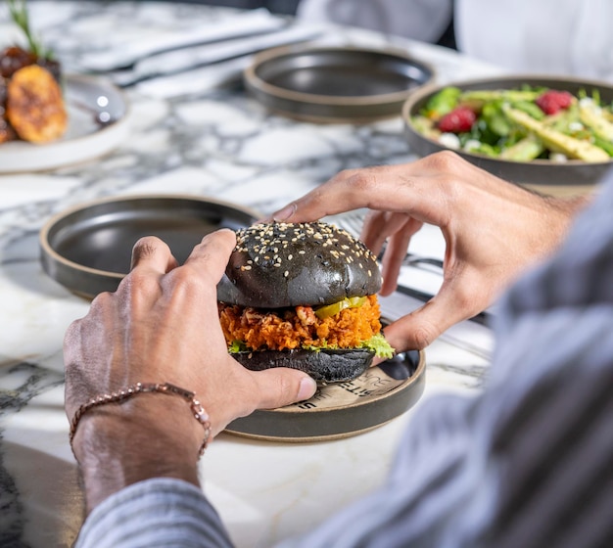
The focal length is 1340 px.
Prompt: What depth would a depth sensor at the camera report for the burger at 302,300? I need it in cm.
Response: The camera is 76.9 cm from the burger at 302,300.

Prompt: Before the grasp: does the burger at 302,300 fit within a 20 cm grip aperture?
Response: Yes.

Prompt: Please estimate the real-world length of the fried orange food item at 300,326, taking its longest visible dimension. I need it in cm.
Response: Best guess, 9.2 cm.

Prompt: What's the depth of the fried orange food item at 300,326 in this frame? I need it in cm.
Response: 77.5 cm or so.

